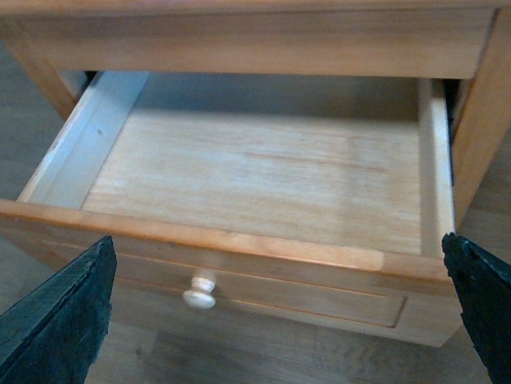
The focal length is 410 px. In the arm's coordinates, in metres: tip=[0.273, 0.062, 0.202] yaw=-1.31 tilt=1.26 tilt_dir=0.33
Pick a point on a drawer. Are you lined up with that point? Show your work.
Drawer: pixel (251, 172)
Going straight down, the gripper lands: below the picture
Error right in the picture: about -0.047 m
Error up in the picture: about 0.218 m
Picture right, in the arm's axes = (cos(yaw), sin(yaw)) = (cos(-1.31), sin(-1.31)) = (0.258, -0.966)
Picture up, in the arm's axes = (-sin(yaw), cos(yaw)) = (0.966, 0.258)
Move = error right * picture right + error up * picture up = -0.047 * (0.258, -0.966) + 0.218 * (0.966, 0.258) = (0.198, 0.102) m
Goal = tip + move = (0.273, 0.062) + (0.198, 0.102) = (0.471, 0.164) m
Distance to move = sqrt(0.198^2 + 0.102^2) = 0.223 m
Lined up (within 0.02 m)? 0.223 >= 0.02, so no
